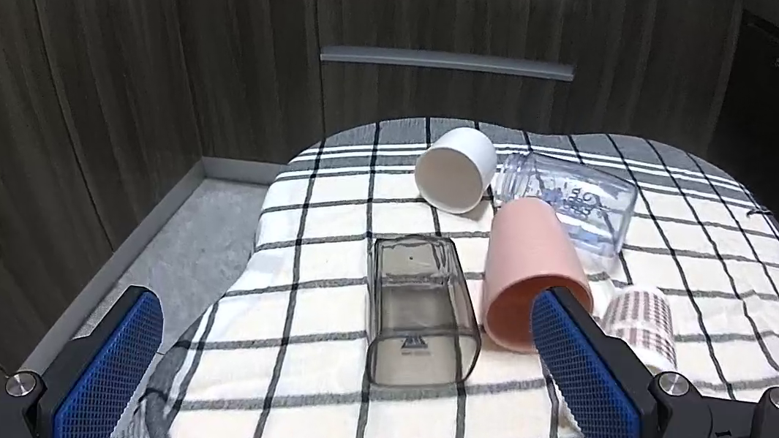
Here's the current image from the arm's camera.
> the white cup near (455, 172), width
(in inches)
about 3.3in
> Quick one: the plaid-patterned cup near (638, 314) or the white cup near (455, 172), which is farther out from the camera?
the white cup
